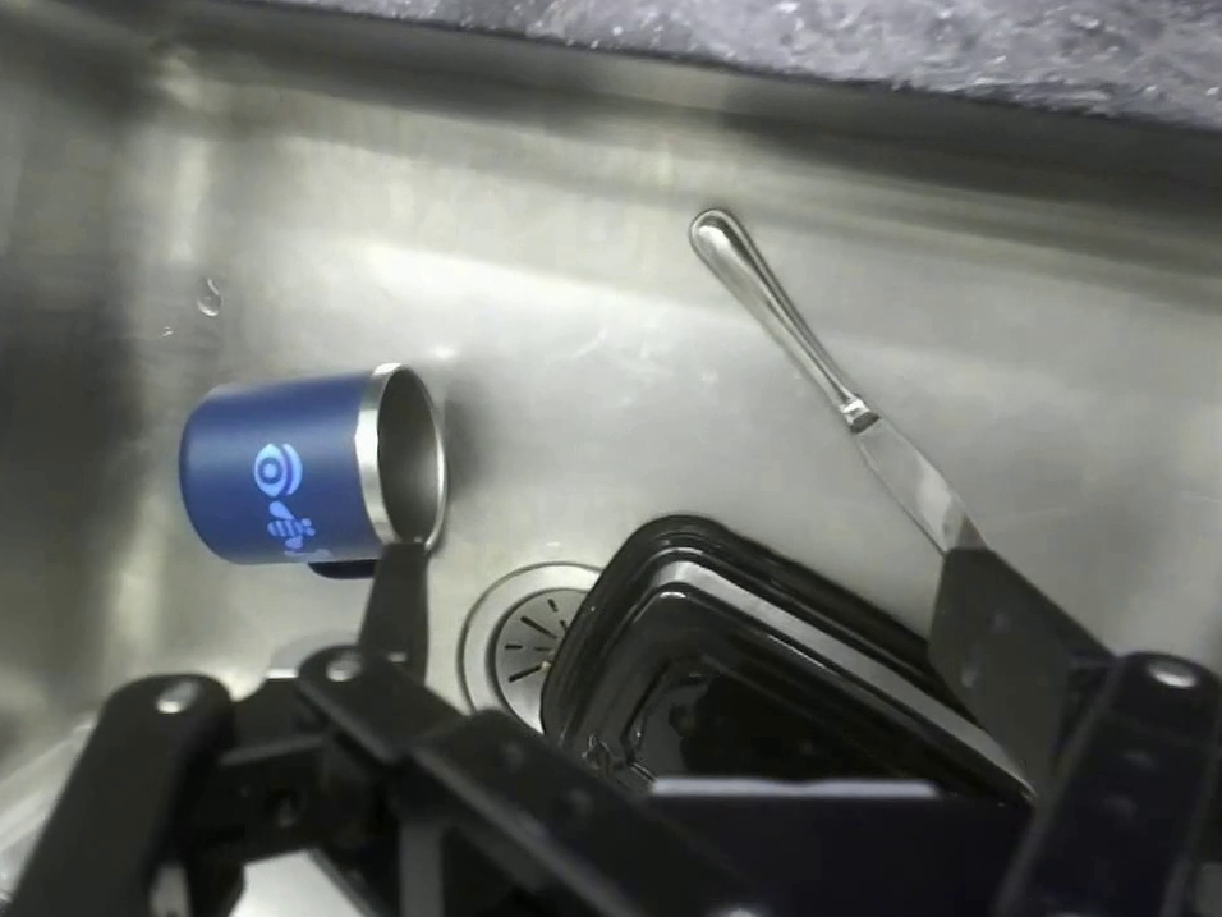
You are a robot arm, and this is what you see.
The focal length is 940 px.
Turning the picture a quarter turn counterclockwise, is the knife located at 722,244 then above or below the dark blue tumbler located at 313,464? -> above
In image coordinates where x increases rightward, what sign, positive or negative, does the horizontal displacement from the dark blue tumbler located at 313,464 to the knife located at 722,244 have? -> positive
Treated as a south-up map, would the knife located at 722,244 lie to the south of the dark blue tumbler located at 313,464? -> yes
